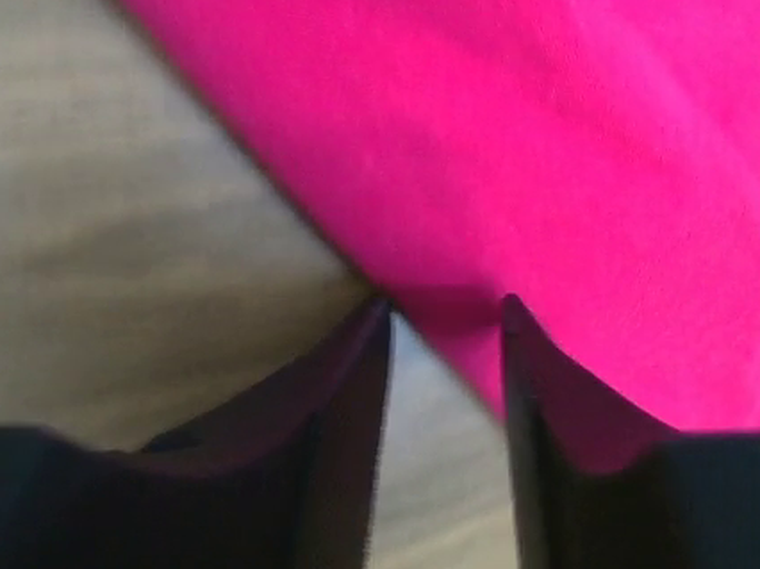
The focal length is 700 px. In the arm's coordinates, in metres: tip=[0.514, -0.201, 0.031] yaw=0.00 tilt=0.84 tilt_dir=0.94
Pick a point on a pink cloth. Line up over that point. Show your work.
Pink cloth: at (662, 61)
Spot straight below the gripper: (426, 300)
Offset right in the image ≈ 0.070 m
Offset up in the image ≈ 0.051 m
Image right, in the arm's axes = (cos(yaw), sin(yaw)) = (cos(0.00), sin(0.00)) = (1.000, 0.000)
Image up, in the arm's axes = (-sin(yaw), cos(yaw)) = (0.000, 1.000)
Move = offset right · image right + offset up · image up = 0.070 · (1.000, 0.000) + 0.051 · (0.000, 1.000) = (0.070, 0.051) m
Target = tip + move = (0.514, -0.201) + (0.070, 0.051) = (0.584, -0.150) m
Distance to move = √(0.070² + 0.051²) = 0.087 m
Lined up already (within 0.02 m)? 0.087 ≥ 0.02, so no
